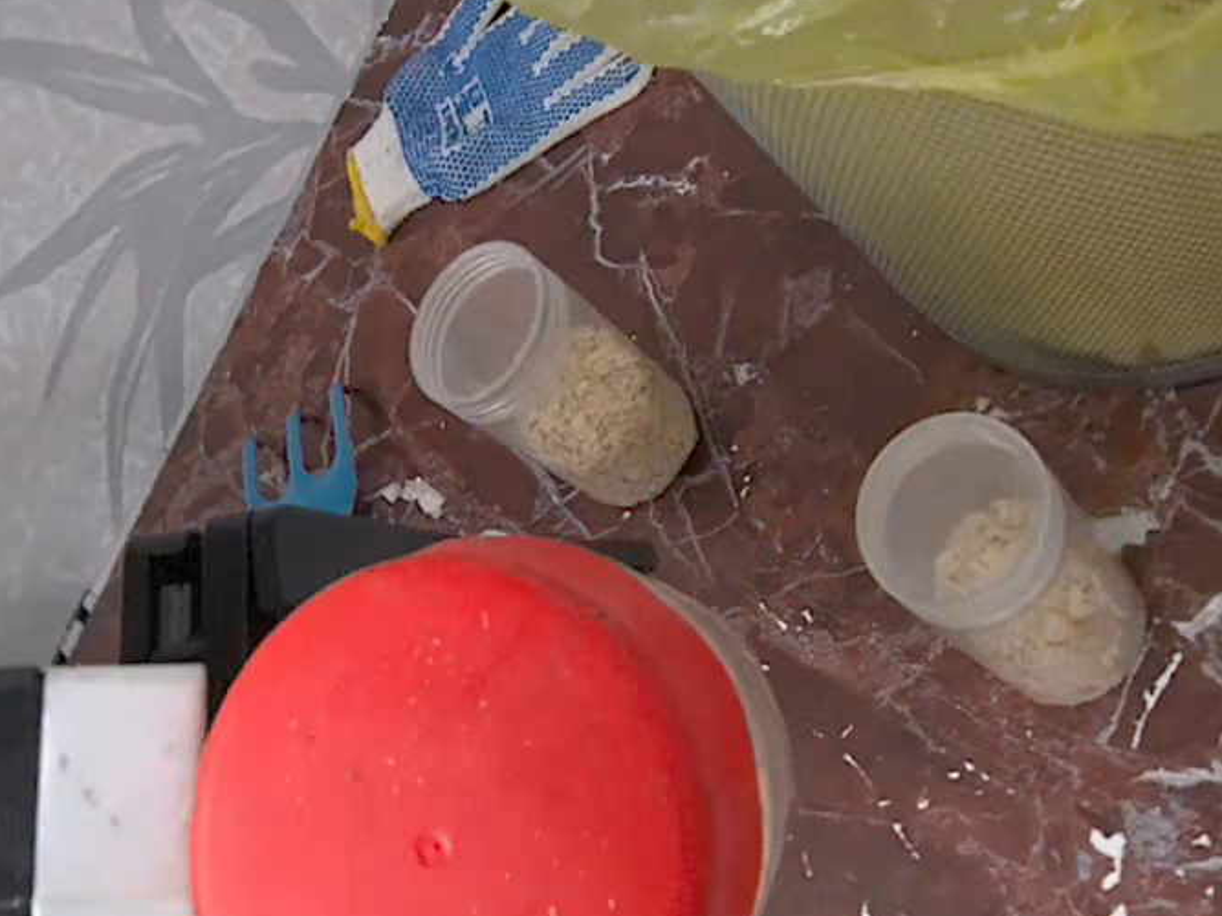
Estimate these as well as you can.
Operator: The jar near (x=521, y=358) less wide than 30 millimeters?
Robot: nope
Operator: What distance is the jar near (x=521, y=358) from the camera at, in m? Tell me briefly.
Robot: The depth of the jar near (x=521, y=358) is 0.45 meters.
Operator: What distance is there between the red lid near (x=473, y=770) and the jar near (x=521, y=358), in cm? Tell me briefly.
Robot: The distance from the red lid near (x=473, y=770) to the jar near (x=521, y=358) is 32 centimeters.
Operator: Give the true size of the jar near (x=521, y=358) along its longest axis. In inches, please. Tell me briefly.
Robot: The actual length of the jar near (x=521, y=358) is close to 5 inches.
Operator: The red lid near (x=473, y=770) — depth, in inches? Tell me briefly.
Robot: Looking through the camera, the red lid near (x=473, y=770) is about 6 inches away.
